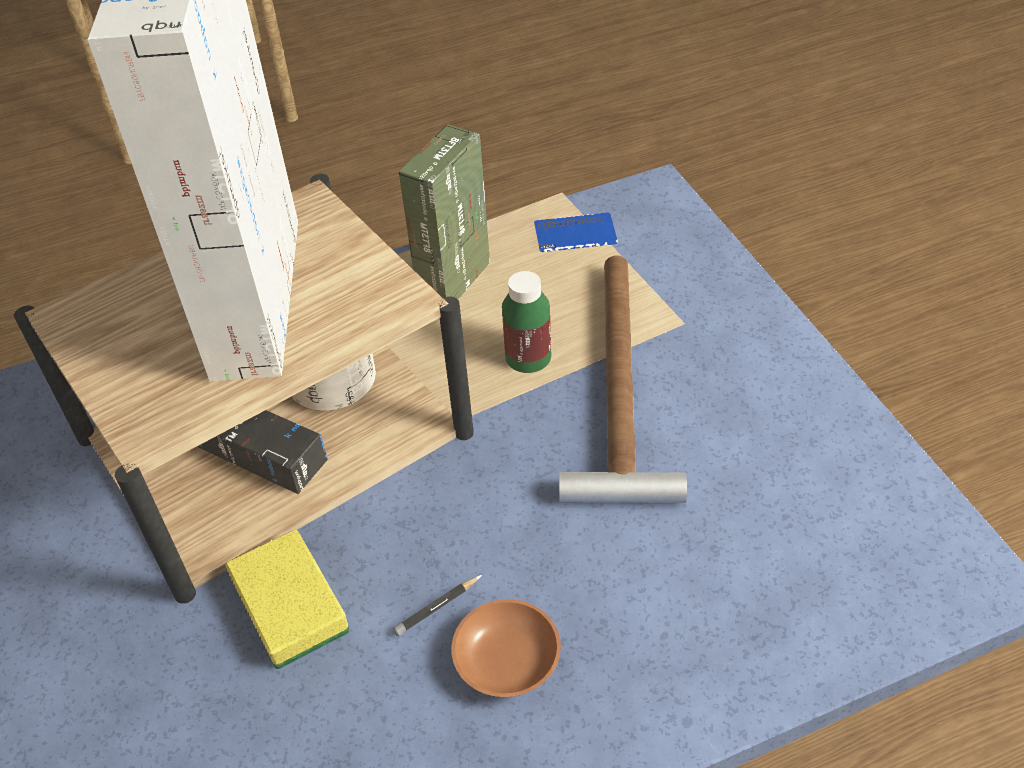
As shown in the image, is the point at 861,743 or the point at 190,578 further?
the point at 861,743

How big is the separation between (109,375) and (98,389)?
16mm

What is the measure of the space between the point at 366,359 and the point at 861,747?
96.4 centimetres

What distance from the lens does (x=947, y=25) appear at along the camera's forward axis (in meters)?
2.815

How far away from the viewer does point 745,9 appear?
9.548 feet

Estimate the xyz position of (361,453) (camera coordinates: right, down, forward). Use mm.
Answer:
(-138, 64, 1041)

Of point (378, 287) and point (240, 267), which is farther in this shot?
point (378, 287)

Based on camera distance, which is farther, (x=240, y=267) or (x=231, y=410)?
(x=231, y=410)

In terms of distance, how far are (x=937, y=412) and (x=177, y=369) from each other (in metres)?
1.472

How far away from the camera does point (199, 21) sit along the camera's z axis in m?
0.716

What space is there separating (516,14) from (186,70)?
2390mm

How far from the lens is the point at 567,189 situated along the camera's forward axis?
8.023ft

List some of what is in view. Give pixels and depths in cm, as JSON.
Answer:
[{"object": "card", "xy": [575, 232], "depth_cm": 125.1}, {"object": "bowl", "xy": [506, 648], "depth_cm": 90.6}]

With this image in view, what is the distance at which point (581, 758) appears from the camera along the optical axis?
846 mm

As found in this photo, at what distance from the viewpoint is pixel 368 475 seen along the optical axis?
1.023m

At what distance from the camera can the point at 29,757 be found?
867mm

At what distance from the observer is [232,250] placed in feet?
2.618

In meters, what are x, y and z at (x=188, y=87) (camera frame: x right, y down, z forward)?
(-0.199, -0.183, 0.701)
